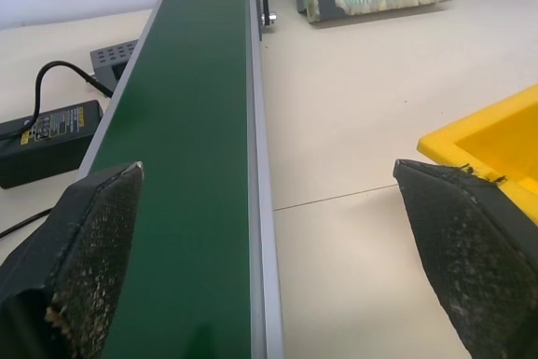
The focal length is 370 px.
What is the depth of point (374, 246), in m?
0.223
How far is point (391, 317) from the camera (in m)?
0.191
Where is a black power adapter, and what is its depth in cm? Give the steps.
Location: (51, 149)
Edges: (37, 119), (53, 175)
Span in pixels = sqrt((53 - 37)^2 + (175 - 119)^2) = 58 px
True span ≈ 4.9 cm
Distance from the camera = focal length * true span / span in pixels = 370 * 4.9 / 58 = 31.3 cm
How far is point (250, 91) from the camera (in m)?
0.234
